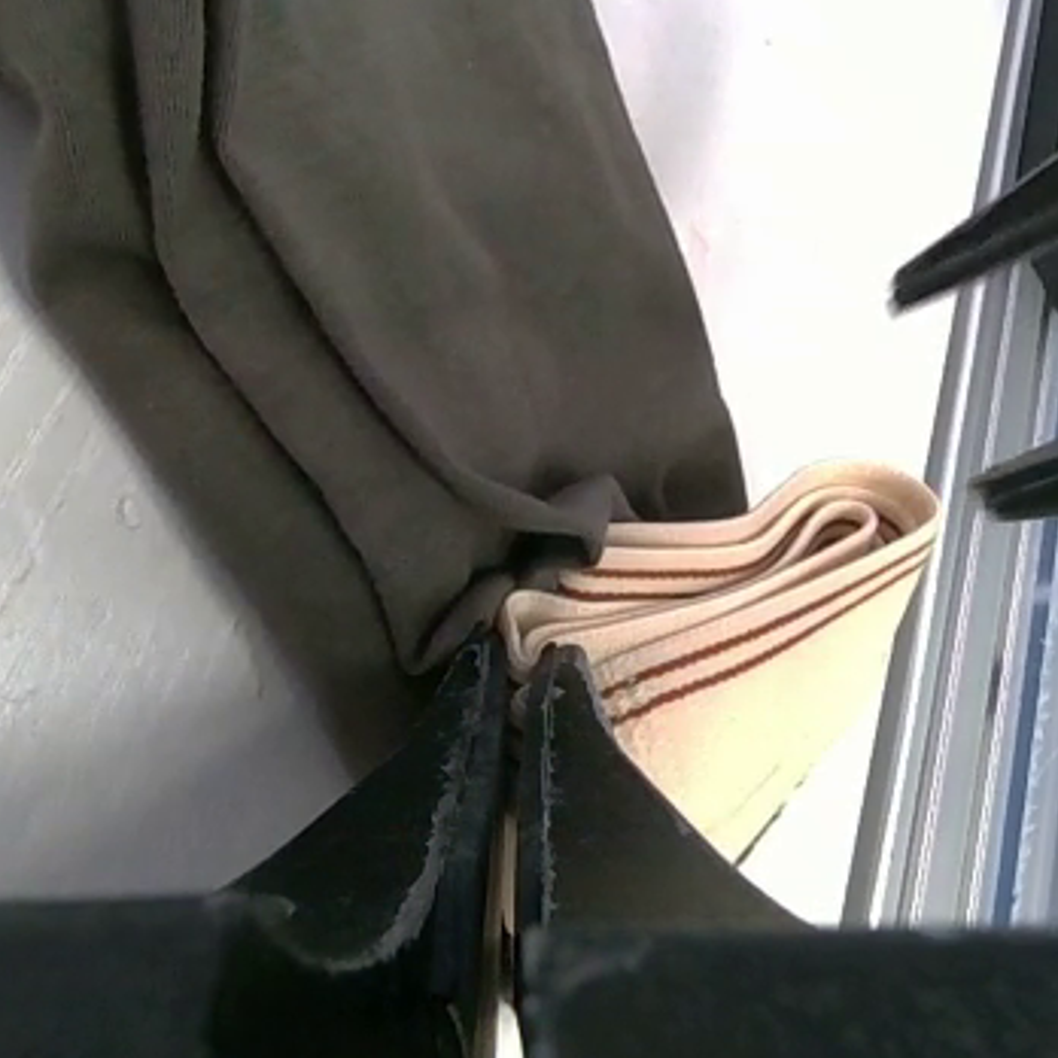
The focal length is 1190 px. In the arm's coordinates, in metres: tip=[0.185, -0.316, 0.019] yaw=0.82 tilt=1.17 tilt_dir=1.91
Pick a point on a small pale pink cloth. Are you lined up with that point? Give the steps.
Small pale pink cloth: at (737, 639)
Going straight down, the gripper lands at: (444, 660)
Error right in the picture ≈ 0.021 m
Error up in the picture ≈ 0.004 m
Picture right, in the arm's axes = (cos(yaw), sin(yaw)) = (cos(0.82), sin(0.82)) = (0.682, 0.731)
Picture up, in the arm's axes = (-sin(yaw), cos(yaw)) = (-0.731, 0.682)
Move = error right × picture right + error up × picture up = 0.021 × (0.682, 0.731) + 0.004 × (-0.731, 0.682) = (0.011, 0.018) m
New position = tip + move = (0.185, -0.316) + (0.011, 0.018) = (0.196, -0.298) m
Distance to move = √(0.011² + 0.018²) = 0.021 m
Lined up (within 0.02 m)? 0.021 ≥ 0.02, so no
